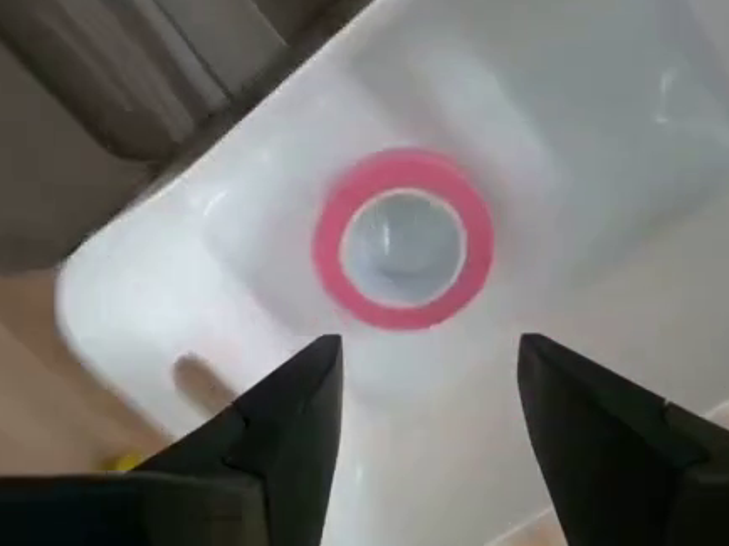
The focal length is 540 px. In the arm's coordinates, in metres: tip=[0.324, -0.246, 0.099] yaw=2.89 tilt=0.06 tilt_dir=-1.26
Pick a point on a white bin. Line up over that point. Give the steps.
White bin: at (647, 147)
Spot straight below the gripper: (423, 233)
Gap right in the image ≈ 0.078 m
Gap up in the image ≈ 0.033 m
Image right, in the arm's axes = (cos(yaw), sin(yaw)) = (cos(2.89), sin(2.89)) = (-0.969, 0.249)
Image up, in the arm's axes = (-sin(yaw), cos(yaw)) = (-0.249, -0.969)
Move = gap right × image right + gap up × image up = 0.078 × (-0.969, 0.249) + 0.033 × (-0.249, -0.969) = (-0.084, -0.013) m
Target = tip + move = (0.324, -0.246) + (-0.084, -0.013) = (0.240, -0.259) m
Distance to move = √((-0.084)² + (-0.013)²) = 0.085 m
Already lined up (within 0.02 m)? 0.085 ≥ 0.02, so no
